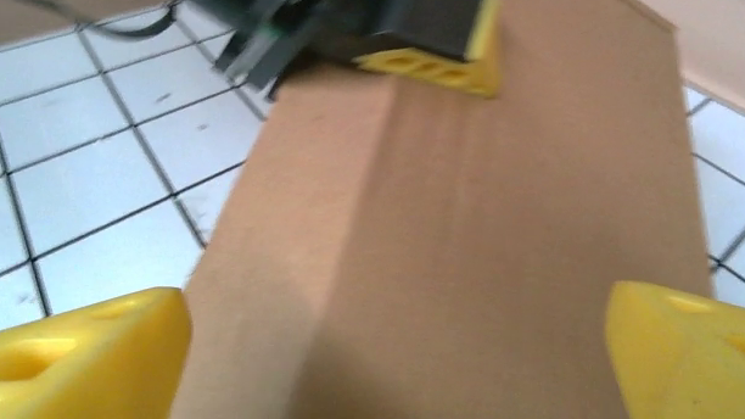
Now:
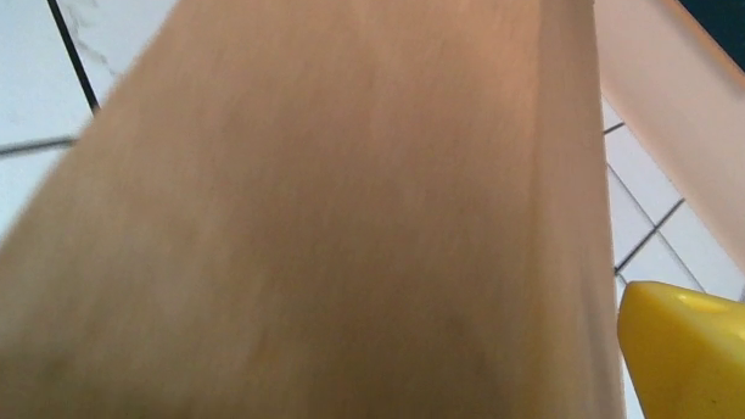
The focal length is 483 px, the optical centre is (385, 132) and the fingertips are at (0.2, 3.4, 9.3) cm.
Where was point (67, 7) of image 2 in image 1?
[189, 208]
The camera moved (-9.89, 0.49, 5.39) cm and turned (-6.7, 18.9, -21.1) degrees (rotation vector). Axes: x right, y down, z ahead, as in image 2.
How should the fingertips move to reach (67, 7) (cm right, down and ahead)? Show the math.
In image 1: (189, 208)
Lens distortion: small
Corrected for the turn = (189, 208) rotated by (6.7, -18.9, 21.1) degrees = (-38, 36)
Disparity in x = -38 - 67 = -105 px
Pixels from centre = -38 - 385 = -423 px
Depth = (focal length * move right - pixels from centre * move ahead) / disparity = (483 * (-9.89) - (-423) * 5.39) / (-105) = (-4776.87 - (-2279.97)) / (-105) = -2496.9 / (-105) = 23.8 cm
Right of the camera: about -15.9 cm
Down from the camera: about -6.2 cm
Offset = (right, down, depth) - fingertips = (-15.9, -6.2, 23.8) - (0.2, 3.4, 9.3) = (-16.1, -9.6, 14.5) cm
Between the fingers? no
